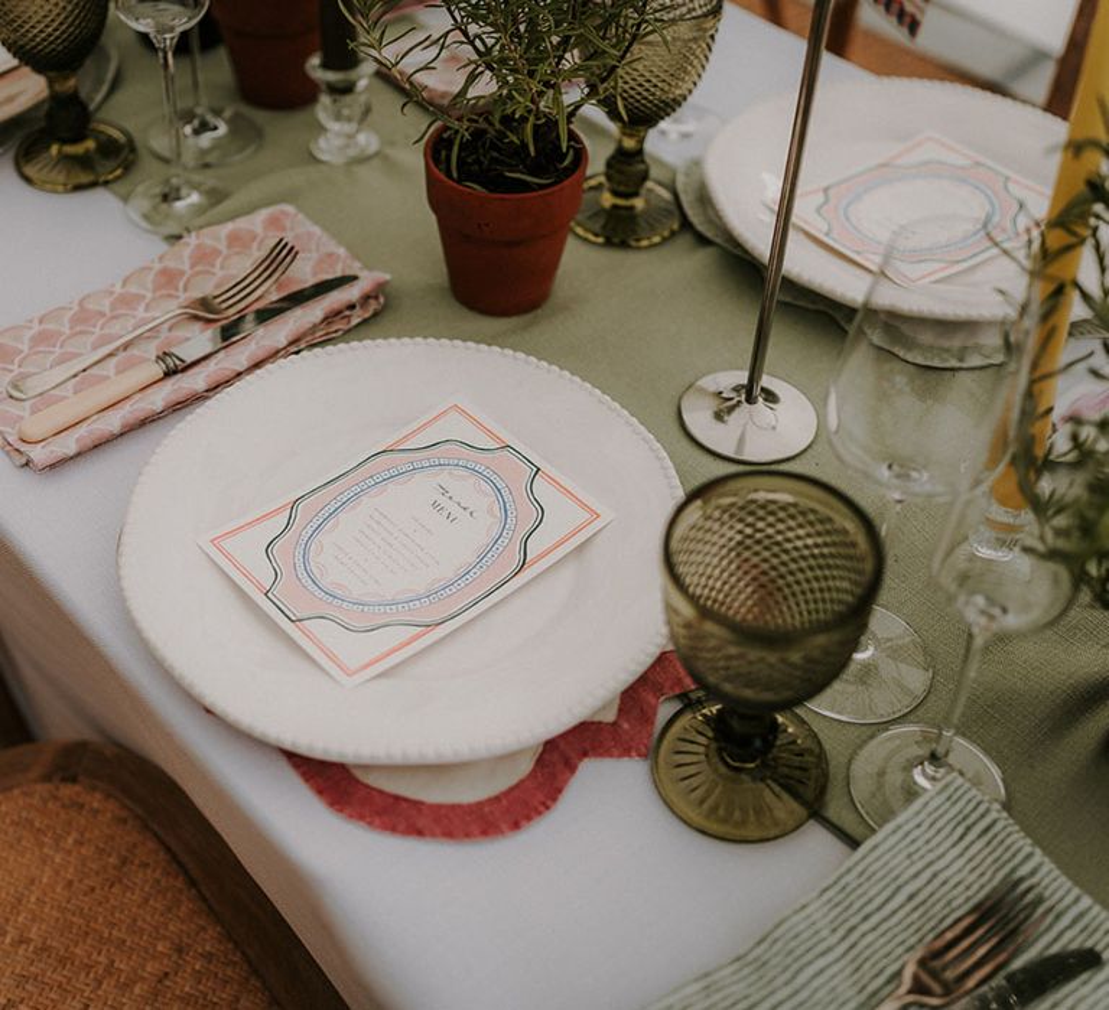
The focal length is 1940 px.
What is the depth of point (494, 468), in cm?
96.2
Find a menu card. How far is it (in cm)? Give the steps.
Pixel: (405, 541)
Endpoints: (251, 596), (569, 484)
Apparent span = √((569 - 251)² + (596 - 484)²) = 337 px
Real span ≈ 16.0 cm
Depth = focal length × real span / apparent span = 1940 × 16.0 / 337 = 92.1 cm
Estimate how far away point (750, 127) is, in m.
1.190
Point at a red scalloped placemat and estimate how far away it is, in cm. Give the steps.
Pixel: (517, 794)
Endpoints: (332, 808), (690, 684)
Apparent span = √((690 - 332)² + (808 - 684)²) = 379 px
Real span ≈ 16.6 cm
Depth = focal length × real span / apparent span = 1940 × 16.6 / 379 = 85.0 cm
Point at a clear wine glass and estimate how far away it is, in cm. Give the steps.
Pixel: (917, 432)
Endpoints: (874, 722), (952, 215)
Apparent span = √((952 - 874)² + (722 - 215)²) = 513 px
Real span ≈ 22.8 cm
Depth = focal length × real span / apparent span = 1940 × 22.8 / 513 = 86.2 cm
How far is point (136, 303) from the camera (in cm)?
107.8
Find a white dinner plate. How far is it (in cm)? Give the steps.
Pixel: (461, 668)
Endpoints: (123, 543), (656, 569)
Apparent span = √((656 - 123)² + (569 - 543)²) = 534 px
Real span ≈ 24.8 cm
Depth = focal length × real span / apparent span = 1940 × 24.8 / 534 = 90.1 cm
